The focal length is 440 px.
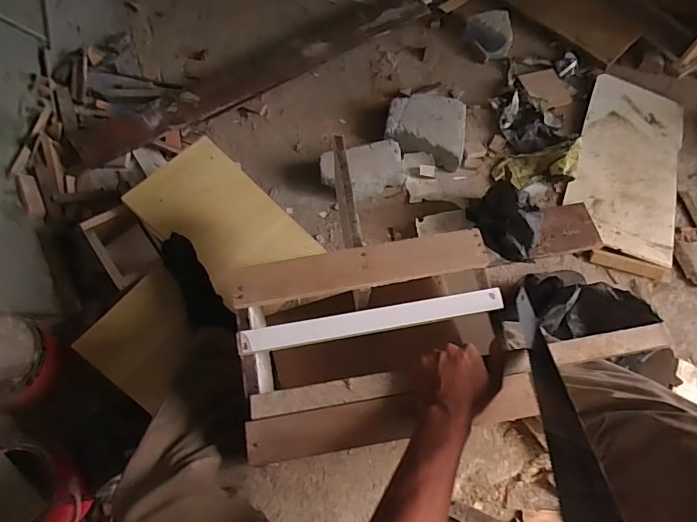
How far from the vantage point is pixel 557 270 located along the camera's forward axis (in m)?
1.014

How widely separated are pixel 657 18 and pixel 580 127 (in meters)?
0.466

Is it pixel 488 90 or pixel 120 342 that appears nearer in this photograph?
pixel 120 342

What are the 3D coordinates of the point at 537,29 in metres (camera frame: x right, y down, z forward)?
(0.581, -0.713, 1.359)

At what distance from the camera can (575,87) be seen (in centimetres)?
126.3

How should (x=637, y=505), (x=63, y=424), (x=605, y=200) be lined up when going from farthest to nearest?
(x=605, y=200), (x=63, y=424), (x=637, y=505)

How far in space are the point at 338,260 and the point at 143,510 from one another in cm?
34.6

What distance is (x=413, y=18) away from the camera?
1365mm

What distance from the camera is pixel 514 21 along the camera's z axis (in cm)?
137.6

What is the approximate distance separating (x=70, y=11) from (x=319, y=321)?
137.5 centimetres

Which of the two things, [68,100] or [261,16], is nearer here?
[68,100]

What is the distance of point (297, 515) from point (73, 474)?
0.374 meters

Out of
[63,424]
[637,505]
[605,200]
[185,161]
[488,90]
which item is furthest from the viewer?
[488,90]

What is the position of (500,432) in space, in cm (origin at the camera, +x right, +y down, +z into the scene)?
(30.0, 33.8, 87.4)

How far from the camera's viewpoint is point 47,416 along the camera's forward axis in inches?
29.27

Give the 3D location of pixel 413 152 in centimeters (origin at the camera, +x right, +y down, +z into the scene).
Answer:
(16.3, -27.4, 111.9)

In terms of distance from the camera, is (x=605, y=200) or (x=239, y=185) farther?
(x=605, y=200)

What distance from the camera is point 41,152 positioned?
105.8 centimetres

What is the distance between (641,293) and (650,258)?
99 millimetres

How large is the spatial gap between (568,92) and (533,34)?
0.251m

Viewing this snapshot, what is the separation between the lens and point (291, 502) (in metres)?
0.806

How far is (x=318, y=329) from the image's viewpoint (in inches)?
23.31

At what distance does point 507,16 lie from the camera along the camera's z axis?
1.276 m
